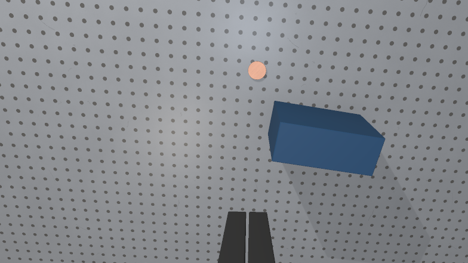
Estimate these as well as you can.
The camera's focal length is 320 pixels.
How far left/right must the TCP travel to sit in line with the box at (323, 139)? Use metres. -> Right: 0.074 metres.
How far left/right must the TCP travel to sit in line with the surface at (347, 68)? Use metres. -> Right: 0.115 metres.
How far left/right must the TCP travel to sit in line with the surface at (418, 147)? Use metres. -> Right: 0.219 metres.
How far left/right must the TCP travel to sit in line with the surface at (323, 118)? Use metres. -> Right: 0.081 metres.
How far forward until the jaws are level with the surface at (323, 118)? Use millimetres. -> ~249 millimetres.
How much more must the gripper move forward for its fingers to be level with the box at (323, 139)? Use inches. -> ~8.3 inches.
